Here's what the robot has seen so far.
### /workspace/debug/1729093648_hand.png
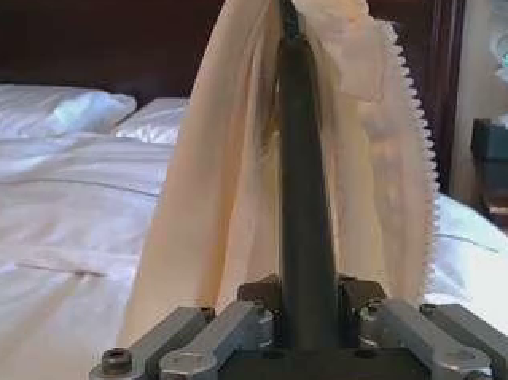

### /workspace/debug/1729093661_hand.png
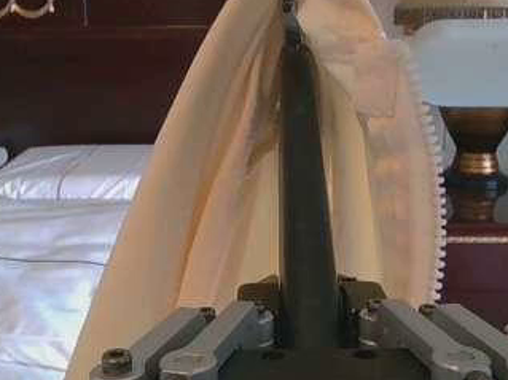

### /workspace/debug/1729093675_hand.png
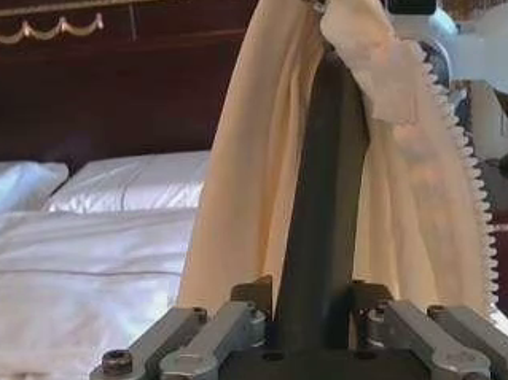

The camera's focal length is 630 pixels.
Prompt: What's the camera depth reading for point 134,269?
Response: 1.0 metres.

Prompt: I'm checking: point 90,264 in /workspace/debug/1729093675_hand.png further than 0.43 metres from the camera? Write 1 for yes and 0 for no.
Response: 1

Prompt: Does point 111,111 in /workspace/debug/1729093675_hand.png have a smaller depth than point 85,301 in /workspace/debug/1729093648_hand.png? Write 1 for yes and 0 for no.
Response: 0

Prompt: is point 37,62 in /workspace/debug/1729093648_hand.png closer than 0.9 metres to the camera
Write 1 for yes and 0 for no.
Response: 0

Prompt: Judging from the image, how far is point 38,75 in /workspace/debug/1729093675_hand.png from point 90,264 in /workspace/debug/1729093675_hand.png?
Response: 1.0 metres.

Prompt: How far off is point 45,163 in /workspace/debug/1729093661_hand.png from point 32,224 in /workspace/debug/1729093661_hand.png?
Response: 0.5 metres.

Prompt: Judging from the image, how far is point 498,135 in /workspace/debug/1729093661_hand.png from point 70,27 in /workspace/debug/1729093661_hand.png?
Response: 1.2 metres.

